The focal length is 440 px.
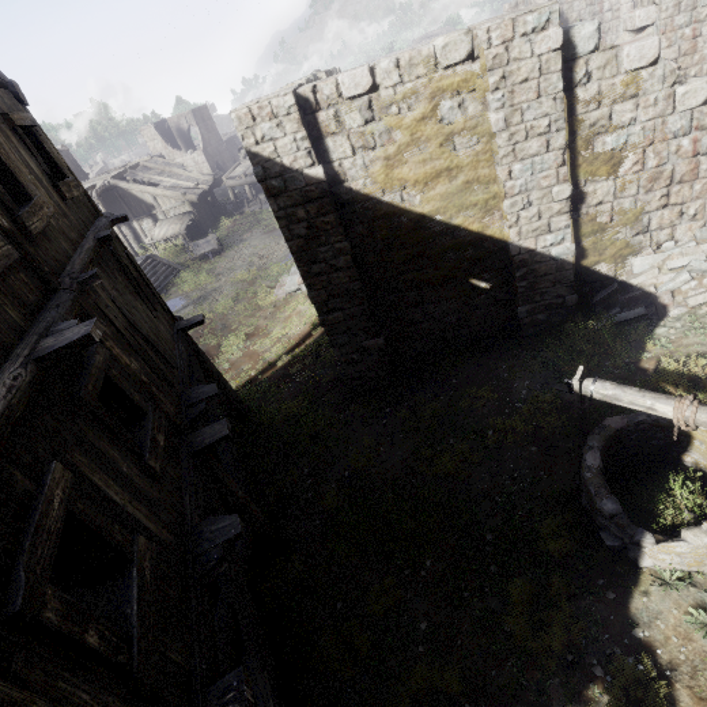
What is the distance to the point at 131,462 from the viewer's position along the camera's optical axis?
5.16 meters

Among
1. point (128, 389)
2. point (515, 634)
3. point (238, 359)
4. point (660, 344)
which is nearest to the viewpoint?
point (515, 634)

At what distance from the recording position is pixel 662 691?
14.3 feet

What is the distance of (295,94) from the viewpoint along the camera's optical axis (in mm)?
7985

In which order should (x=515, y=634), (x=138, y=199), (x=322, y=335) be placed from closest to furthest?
(x=515, y=634) → (x=322, y=335) → (x=138, y=199)

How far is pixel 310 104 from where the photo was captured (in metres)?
8.15

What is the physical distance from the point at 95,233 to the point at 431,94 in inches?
262

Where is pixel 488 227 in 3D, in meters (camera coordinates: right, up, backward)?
(3.00, 2.79, -9.31)

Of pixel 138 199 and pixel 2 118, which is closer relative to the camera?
pixel 2 118

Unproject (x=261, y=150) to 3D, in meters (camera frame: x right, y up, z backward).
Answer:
(-1.78, 4.02, -8.48)

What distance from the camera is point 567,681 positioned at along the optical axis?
4.88m

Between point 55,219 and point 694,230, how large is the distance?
1227cm

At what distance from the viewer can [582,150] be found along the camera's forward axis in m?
8.19

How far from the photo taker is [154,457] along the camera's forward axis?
557 centimetres

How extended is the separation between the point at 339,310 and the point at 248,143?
4095mm

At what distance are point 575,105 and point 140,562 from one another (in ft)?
31.7

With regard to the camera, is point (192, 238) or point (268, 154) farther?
point (192, 238)

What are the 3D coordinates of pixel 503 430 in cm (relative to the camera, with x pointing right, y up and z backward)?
(305, -152, -869)

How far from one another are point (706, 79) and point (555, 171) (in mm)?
2987

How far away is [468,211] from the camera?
9125mm

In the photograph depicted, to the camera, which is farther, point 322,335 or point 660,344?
point 322,335

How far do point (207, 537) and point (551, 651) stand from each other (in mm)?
4326

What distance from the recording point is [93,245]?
293 inches
